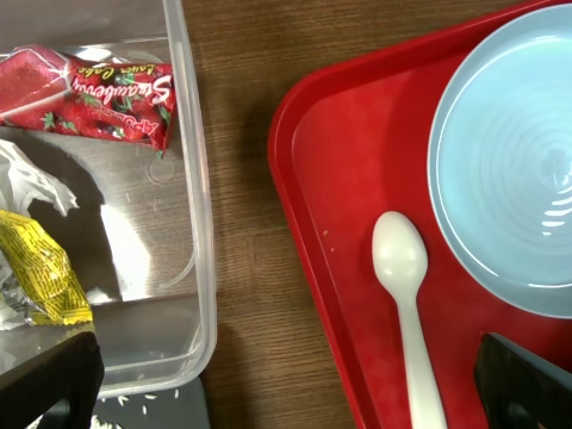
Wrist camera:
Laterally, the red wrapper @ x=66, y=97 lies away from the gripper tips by 12 centimetres to the left.
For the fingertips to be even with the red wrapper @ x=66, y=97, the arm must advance 14 centimetres.
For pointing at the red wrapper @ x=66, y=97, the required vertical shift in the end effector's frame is up.
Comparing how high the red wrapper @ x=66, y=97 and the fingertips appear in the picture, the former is higher.
